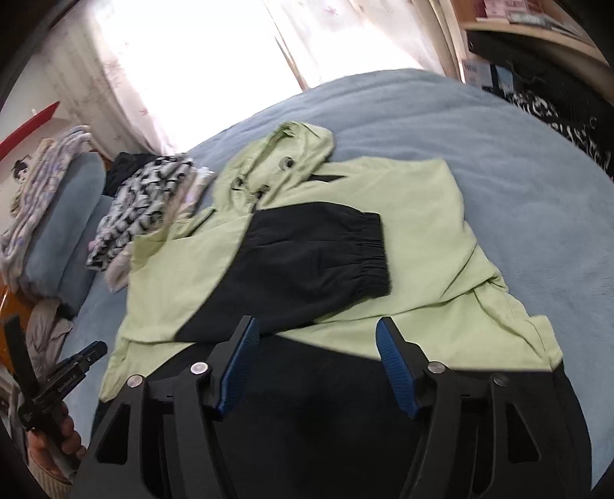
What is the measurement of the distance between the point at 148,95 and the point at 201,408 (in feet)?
6.846

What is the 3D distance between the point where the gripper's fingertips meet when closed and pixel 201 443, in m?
0.093

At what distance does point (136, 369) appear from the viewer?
32.3 centimetres

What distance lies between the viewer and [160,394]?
0.199ft

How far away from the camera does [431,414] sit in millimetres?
53

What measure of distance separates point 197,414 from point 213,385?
0.016 m

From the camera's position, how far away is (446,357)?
18.6 cm

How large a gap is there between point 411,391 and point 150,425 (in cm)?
9.1

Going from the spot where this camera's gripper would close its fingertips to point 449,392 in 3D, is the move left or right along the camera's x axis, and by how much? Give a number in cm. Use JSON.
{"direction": "right", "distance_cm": 4.4}

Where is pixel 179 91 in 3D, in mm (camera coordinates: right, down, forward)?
(-970, -1222, 1182)

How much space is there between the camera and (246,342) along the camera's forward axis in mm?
97

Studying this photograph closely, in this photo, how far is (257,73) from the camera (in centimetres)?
117.8

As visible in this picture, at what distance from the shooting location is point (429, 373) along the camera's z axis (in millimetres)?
70

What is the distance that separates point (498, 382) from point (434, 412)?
0.110 feet

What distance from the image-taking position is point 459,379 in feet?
0.215

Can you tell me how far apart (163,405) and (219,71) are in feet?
5.898

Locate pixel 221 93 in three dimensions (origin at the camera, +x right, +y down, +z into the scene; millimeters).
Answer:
(-634, -1157, 1260)

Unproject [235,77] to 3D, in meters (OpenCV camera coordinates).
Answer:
(-0.525, -1.229, 1.180)

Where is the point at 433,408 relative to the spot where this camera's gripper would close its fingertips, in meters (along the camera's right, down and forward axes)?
(0.037, 0.011, -0.073)

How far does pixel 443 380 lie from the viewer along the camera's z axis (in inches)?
2.55

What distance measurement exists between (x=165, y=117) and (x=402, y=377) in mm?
2056
